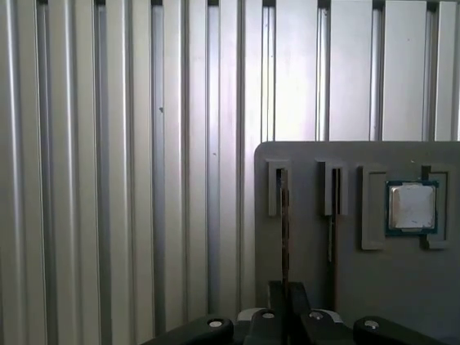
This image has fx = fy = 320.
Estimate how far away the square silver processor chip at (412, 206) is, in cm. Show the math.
Physical size: about 3.3 cm
Edges: (412, 182), (412, 230)
Apparent size = 230 - 182 = 48 px
Depth = focal length * physical size / apparent size = 320 * 3.3 / 48 = 22.0 cm
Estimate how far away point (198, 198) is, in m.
0.232
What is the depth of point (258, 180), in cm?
22.5
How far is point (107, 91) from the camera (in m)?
0.228
